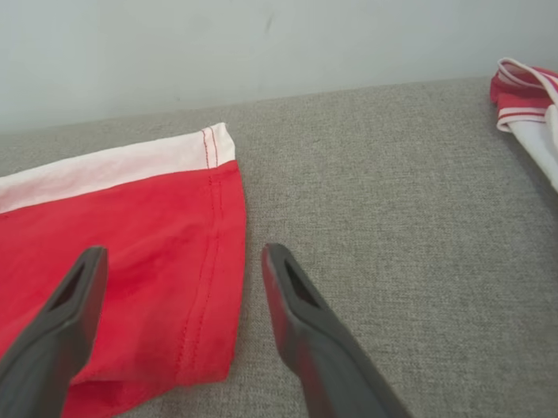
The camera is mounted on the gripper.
> Along the viewing direction, how far away is the point at column 200, row 355, in centimeters? Just the number.
13.0
> Estimate how far from the lens the point at column 498, row 15 is. Measure in centimeters. Just the number.
35.7
> depth check: the point at column 107, row 415 vs the point at column 327, row 283, which is farther
point at column 327, row 283
